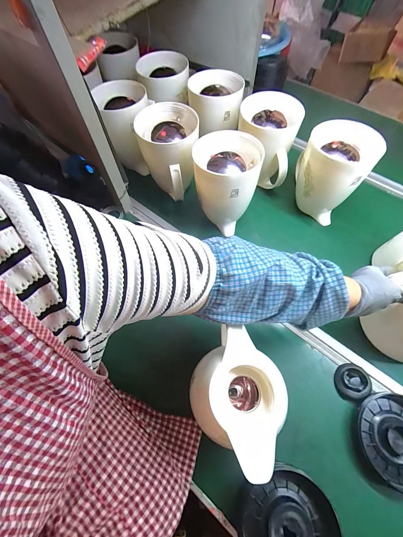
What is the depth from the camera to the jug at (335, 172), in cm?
56.5
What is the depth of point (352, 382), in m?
0.44
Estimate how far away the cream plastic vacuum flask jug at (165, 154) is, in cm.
59.7
